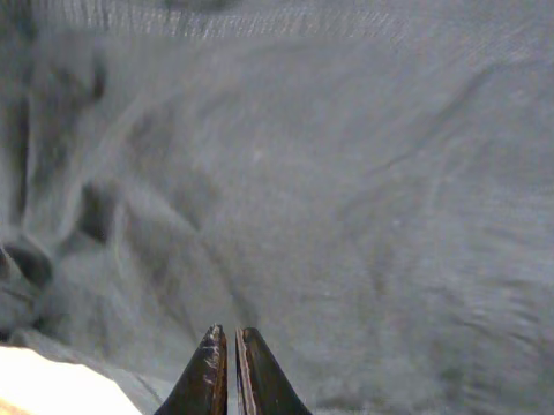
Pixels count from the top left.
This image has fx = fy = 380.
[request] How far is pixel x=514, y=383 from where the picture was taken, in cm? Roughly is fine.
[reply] Somewhere near 17 cm.
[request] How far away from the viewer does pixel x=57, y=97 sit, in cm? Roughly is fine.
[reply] Looks like 22 cm.
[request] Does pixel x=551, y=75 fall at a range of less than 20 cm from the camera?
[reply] yep
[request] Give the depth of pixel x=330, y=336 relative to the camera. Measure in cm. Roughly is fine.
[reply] Looks like 19 cm.
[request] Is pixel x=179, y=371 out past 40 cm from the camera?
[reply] nope
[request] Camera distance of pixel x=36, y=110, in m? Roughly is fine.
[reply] About 0.23 m from the camera.
